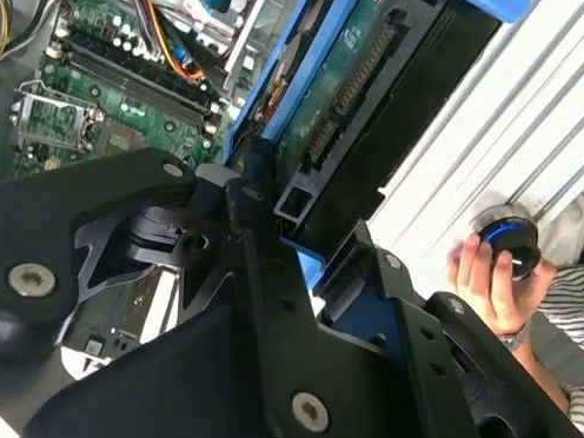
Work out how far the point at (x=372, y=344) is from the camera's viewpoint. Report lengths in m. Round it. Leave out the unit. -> 0.10
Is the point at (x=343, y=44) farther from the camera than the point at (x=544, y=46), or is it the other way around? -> point at (x=544, y=46)
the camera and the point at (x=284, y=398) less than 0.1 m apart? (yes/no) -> yes
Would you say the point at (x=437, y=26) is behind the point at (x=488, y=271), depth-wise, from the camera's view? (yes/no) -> no
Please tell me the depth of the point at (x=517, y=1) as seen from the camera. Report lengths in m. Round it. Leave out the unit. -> 0.10
